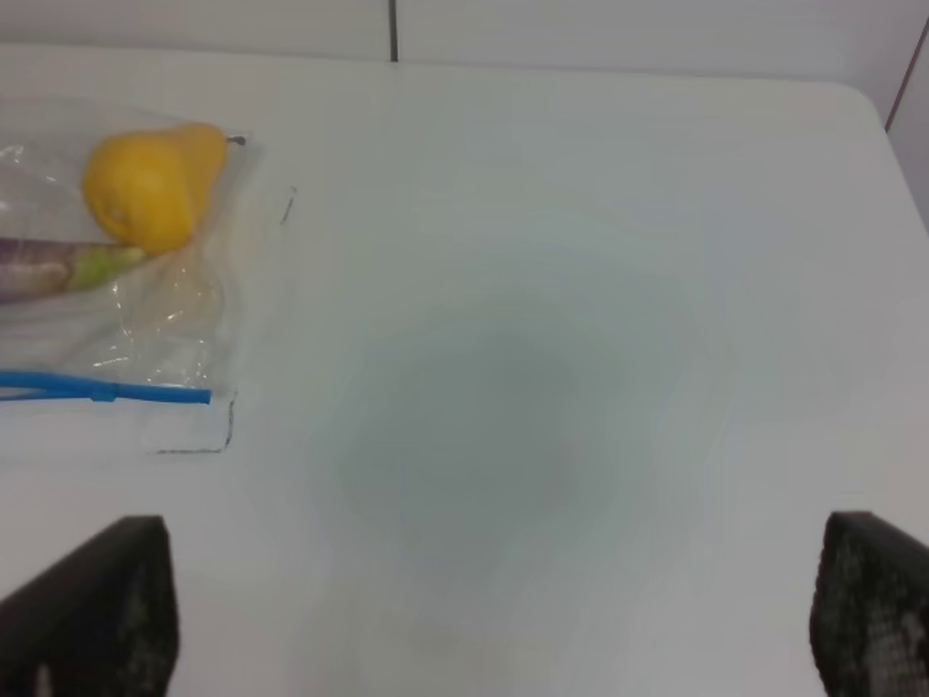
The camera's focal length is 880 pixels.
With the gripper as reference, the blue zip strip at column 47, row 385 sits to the left.
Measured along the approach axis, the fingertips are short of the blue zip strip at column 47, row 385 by 0.294 m.
